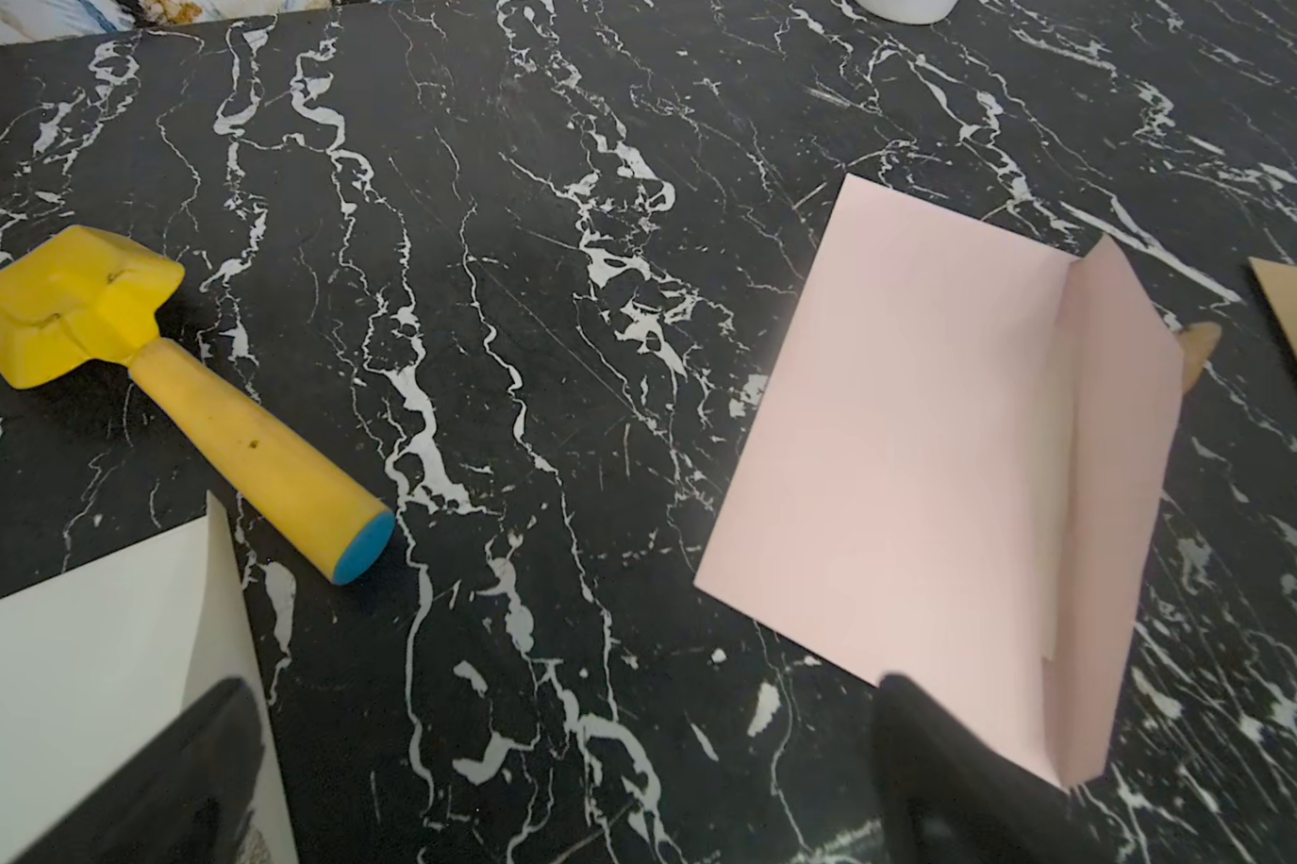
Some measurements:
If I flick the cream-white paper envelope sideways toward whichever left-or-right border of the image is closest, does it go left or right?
left
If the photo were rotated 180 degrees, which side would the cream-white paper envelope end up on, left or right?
right
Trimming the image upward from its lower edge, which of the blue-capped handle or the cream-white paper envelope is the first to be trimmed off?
the cream-white paper envelope
